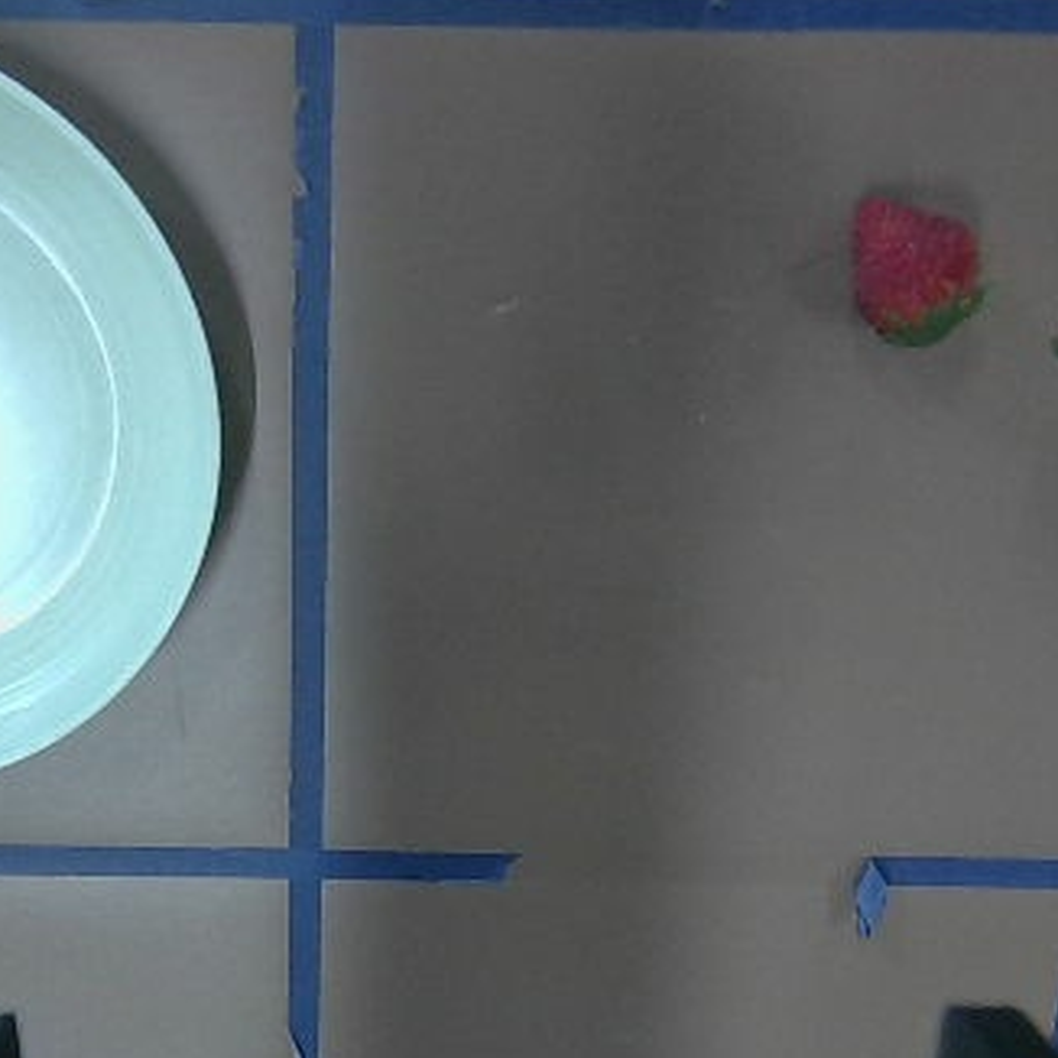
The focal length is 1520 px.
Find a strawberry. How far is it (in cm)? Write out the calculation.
Location: (913, 261)
Endpoints: (913, 209), (921, 346)
Apparent span = √((921 − 913)² + (346 − 209)²) = 137 px
True span ≈ 3.4 cm
Distance = focal length × true span / apparent span = 1520 × 3.4 / 137 = 37.7 cm
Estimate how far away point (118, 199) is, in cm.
37.3
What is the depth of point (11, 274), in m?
0.394
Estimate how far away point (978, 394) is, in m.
0.410
